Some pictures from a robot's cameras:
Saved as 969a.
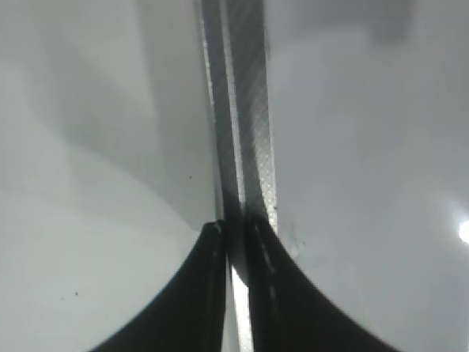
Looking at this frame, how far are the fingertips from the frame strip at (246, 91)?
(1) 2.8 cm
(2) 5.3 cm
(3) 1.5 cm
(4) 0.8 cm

(2) 5.3 cm

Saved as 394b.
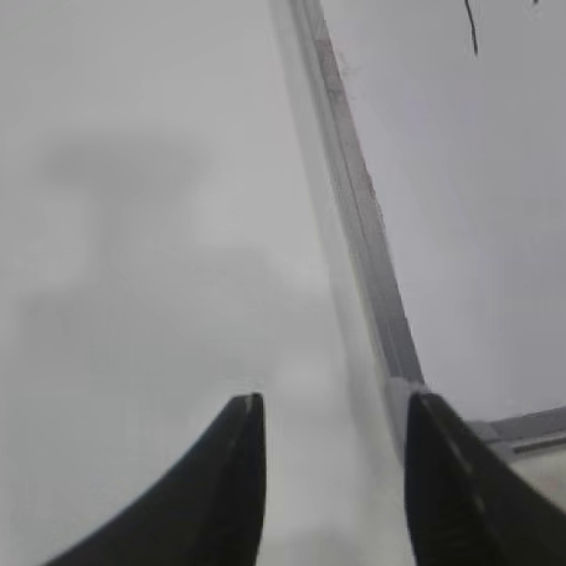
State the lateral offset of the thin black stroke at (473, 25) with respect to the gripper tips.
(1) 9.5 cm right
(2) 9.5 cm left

(1) 9.5 cm right

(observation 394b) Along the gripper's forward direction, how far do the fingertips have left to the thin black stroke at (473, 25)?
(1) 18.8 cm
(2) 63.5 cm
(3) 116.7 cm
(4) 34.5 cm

(4) 34.5 cm

